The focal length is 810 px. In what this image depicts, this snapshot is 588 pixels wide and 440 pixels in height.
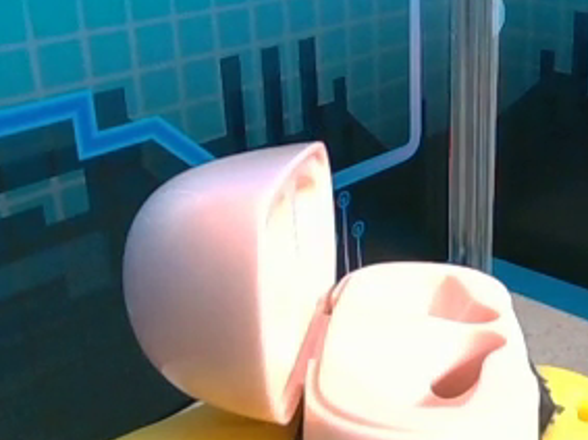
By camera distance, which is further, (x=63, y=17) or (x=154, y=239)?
(x=63, y=17)

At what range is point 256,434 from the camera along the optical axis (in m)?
0.079

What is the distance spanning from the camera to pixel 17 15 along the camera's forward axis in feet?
1.801

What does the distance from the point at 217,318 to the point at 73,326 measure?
1.971 ft

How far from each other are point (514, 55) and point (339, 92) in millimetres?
215

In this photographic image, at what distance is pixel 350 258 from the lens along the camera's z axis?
846mm

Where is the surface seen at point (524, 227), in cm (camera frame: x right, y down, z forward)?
(26.7, 0.9, 91.7)

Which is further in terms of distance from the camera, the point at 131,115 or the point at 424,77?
the point at 424,77

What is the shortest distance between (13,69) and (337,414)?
540mm

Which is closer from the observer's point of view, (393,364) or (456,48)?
(393,364)

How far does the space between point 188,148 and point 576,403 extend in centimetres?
60.5

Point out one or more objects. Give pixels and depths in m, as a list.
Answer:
- sockets (458,335): 0.075 m
- lid (221,293): 0.069 m

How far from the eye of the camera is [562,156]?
84.5 centimetres

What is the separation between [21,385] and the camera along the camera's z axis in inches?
24.81

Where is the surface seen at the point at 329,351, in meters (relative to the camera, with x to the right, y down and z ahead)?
(0.003, 0.012, 0.074)

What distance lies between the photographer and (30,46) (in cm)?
56.1

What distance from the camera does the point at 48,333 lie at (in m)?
0.632

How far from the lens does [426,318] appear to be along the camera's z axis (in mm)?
79
